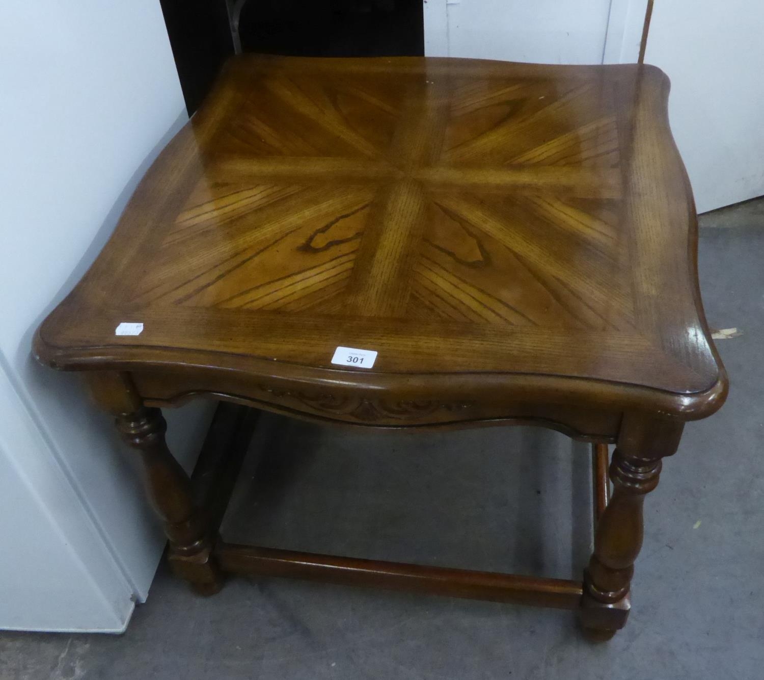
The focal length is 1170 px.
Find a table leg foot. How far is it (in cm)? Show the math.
Pixel: (198, 571)
Edges: (169, 553), (222, 586)
Size in the image = sqrt((222 - 169)**2 + (586 - 553)**2) = 62 px
Actual size ~ 7.5 cm
Depth = focal length * actual size / size in the image = 1170 * 7.5 / 62 = 141.5 cm
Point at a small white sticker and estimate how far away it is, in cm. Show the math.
Pixel: (354, 357)
Edges: (332, 357), (375, 359)
Size in the image = sqrt((375 - 332)**2 + (359 - 357)**2) = 43 px
Actual size ~ 3.9 cm
Depth = focal length * actual size / size in the image = 1170 * 3.9 / 43 = 106.1 cm
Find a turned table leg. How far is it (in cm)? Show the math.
Pixel: (623, 525)
Edges: (594, 638), (650, 421)
Size in the image = sqrt((650 - 594)**2 + (638 - 421)**2) = 224 px
Actual size ~ 23.1 cm
Depth = focal length * actual size / size in the image = 1170 * 23.1 / 224 = 120.7 cm
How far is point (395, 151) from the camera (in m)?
1.324
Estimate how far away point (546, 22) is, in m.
1.561
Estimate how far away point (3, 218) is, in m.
1.099
